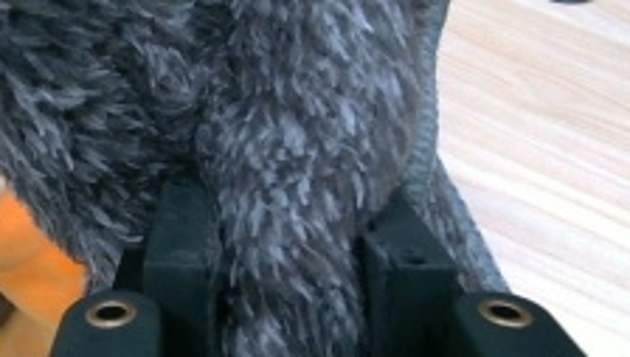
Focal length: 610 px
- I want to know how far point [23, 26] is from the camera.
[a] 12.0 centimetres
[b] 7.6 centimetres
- [b] 7.6 centimetres
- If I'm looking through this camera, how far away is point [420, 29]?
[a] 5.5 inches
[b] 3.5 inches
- [b] 3.5 inches
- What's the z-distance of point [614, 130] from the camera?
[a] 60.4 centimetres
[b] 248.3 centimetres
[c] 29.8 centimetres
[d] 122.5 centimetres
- [c] 29.8 centimetres
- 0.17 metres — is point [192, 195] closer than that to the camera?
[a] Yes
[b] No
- [a] Yes
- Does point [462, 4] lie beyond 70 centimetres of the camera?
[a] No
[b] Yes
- [a] No
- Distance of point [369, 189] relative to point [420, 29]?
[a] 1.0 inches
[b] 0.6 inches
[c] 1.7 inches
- [a] 1.0 inches
